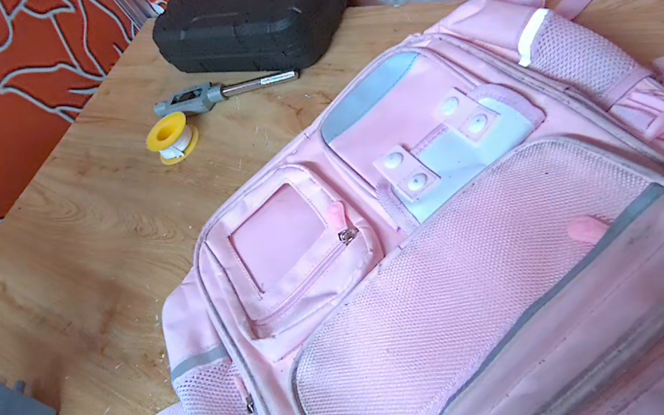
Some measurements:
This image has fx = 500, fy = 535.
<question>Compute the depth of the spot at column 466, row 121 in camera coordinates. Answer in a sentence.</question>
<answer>The depth of the spot at column 466, row 121 is 36.2 cm.</answer>
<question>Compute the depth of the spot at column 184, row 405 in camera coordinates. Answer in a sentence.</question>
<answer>The depth of the spot at column 184, row 405 is 36.0 cm.</answer>
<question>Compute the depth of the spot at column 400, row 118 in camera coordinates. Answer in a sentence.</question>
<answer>The depth of the spot at column 400, row 118 is 40.5 cm.</answer>
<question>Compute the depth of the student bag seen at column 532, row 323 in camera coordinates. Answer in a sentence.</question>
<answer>The depth of the student bag seen at column 532, row 323 is 22.7 cm.</answer>
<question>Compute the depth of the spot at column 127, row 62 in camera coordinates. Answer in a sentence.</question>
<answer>The depth of the spot at column 127, row 62 is 80.1 cm.</answer>
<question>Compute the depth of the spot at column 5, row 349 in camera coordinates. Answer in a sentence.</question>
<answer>The depth of the spot at column 5, row 349 is 56.5 cm.</answer>
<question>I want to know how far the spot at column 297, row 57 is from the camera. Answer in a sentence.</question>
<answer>Seen from the camera, the spot at column 297, row 57 lies at a depth of 56.2 cm.</answer>
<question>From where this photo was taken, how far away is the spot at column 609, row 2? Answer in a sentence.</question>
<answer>Judging by eye, the spot at column 609, row 2 is 44.1 cm from the camera.</answer>
